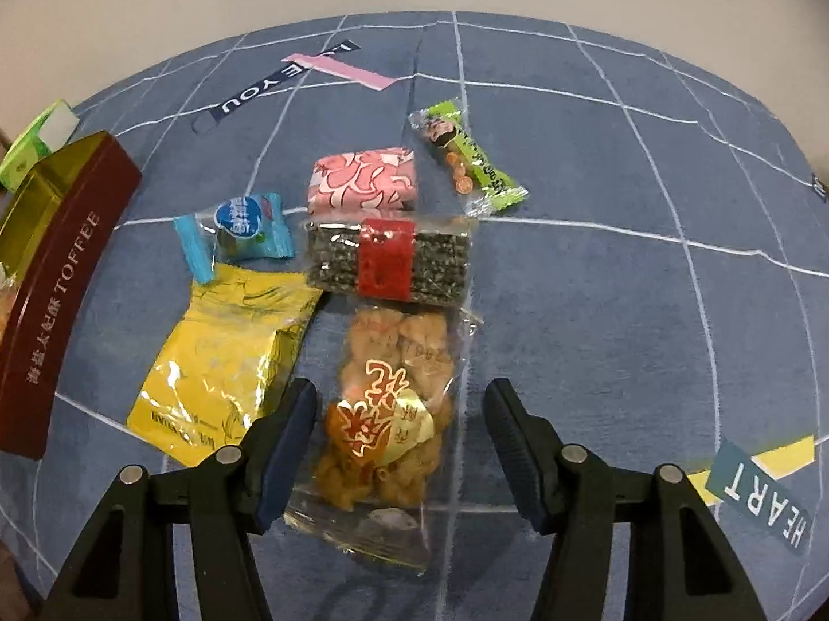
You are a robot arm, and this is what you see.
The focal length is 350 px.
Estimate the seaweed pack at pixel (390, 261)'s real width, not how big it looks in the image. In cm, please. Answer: 2.9cm
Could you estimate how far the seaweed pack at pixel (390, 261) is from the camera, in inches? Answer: 4.6in
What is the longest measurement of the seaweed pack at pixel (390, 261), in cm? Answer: 5.6cm
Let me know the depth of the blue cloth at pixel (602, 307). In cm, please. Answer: 13.6cm
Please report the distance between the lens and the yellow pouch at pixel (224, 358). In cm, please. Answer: 12.0cm
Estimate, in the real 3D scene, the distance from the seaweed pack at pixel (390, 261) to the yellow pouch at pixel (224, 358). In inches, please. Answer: 2.9in
